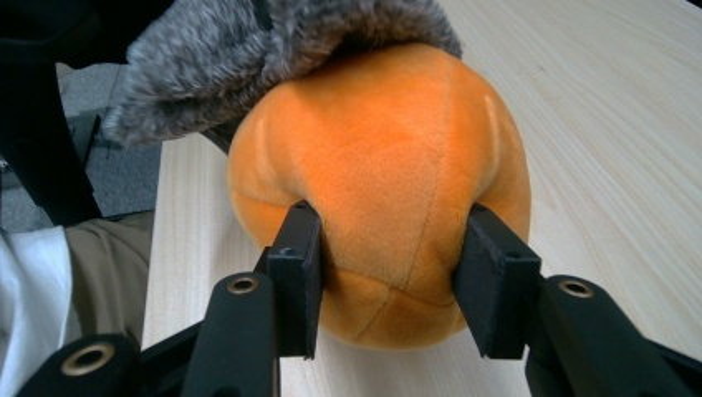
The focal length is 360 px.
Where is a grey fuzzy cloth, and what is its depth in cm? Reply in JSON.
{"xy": [222, 48], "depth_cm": 12.8}
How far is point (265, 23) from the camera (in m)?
0.124
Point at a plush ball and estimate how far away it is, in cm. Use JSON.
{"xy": [381, 139], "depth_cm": 8.5}
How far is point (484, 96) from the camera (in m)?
0.094
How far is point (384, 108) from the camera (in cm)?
8.8
